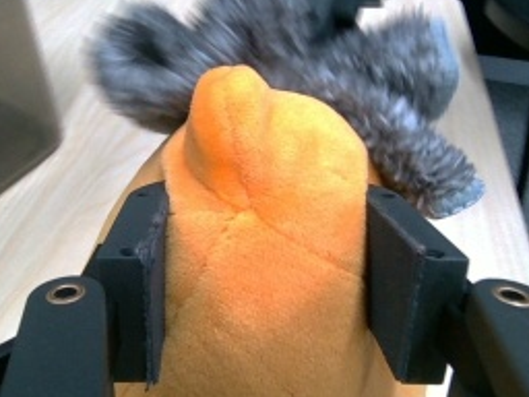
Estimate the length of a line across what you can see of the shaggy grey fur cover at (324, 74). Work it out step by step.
Real span ~ 8.6 cm
Endpoints: (126, 12), (443, 111)
Span in pixels = sqrt((443 - 126)**2 + (111 - 12)**2) = 332 px
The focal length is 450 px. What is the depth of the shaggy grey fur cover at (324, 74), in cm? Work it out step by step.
Depth = focal length * real span / span in pixels = 450 * 8.6 / 332 = 11.7 cm
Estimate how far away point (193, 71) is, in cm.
10.7
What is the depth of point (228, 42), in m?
0.108
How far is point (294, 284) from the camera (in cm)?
8.3
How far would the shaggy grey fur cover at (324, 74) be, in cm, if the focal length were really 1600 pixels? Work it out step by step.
Depth = focal length * real span / span in pixels = 1600 * 8.6 / 332 = 41.4 cm
